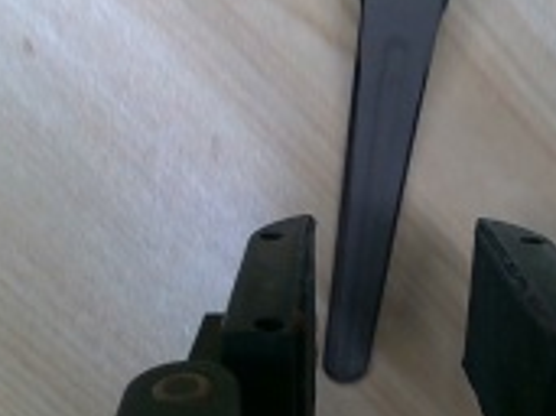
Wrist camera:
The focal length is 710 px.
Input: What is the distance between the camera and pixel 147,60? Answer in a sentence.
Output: Pixel 147,60 is at a depth of 11.9 cm.
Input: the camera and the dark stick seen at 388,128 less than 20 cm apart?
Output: yes
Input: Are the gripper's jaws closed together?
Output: No, they are open
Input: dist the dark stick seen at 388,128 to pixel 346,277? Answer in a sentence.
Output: A string stretched from the dark stick seen at 388,128 to pixel 346,277 would measure 2.6 cm.
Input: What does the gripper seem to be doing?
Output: Getting ready to grasp a long dark object
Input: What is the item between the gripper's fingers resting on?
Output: A light wood-grain surface
